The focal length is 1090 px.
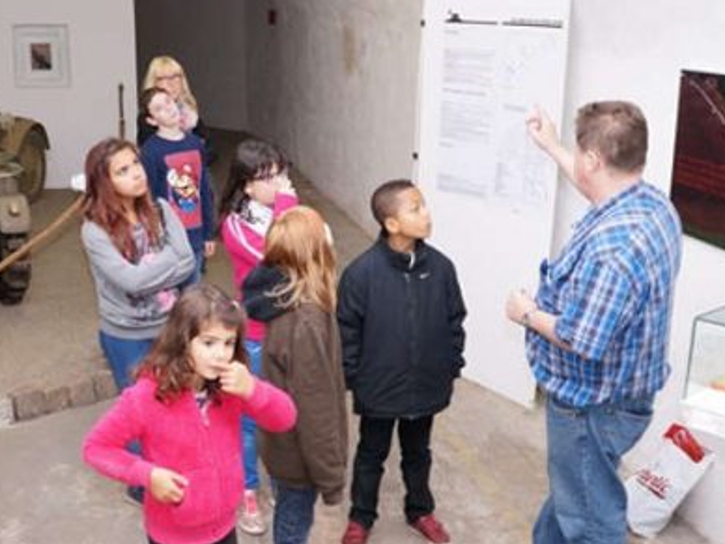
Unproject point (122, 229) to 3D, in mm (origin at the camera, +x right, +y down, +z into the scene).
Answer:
(-987, -178, 4406)

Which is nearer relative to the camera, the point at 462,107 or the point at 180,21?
the point at 462,107

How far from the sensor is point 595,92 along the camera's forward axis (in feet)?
18.4

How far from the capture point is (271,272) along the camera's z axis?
370 cm

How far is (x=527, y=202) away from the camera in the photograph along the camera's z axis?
20.1ft

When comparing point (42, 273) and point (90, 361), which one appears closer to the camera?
point (90, 361)

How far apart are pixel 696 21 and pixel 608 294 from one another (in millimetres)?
1723

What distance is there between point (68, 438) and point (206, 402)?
2826 mm

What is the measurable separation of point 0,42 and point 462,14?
5608mm

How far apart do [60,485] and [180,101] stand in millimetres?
2115

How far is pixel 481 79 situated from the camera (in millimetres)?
6317

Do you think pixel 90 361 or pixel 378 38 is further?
pixel 378 38

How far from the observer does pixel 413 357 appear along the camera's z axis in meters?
4.28

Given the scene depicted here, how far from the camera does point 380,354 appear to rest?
14.0 feet

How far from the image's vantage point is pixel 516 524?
16.4 feet

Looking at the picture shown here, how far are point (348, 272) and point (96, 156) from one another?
1.13 metres

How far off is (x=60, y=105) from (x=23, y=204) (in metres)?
3.39

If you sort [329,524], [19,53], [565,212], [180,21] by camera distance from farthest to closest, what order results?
[180,21] > [19,53] > [565,212] > [329,524]

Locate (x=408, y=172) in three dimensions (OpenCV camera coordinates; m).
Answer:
(0.37, -0.80, 8.95)

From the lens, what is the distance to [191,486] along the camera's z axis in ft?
10.1

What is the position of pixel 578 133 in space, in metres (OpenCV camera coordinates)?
(0.71, -0.46, 3.73)

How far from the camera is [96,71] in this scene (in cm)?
1044

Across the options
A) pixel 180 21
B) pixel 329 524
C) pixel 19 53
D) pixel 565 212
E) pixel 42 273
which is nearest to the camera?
pixel 329 524
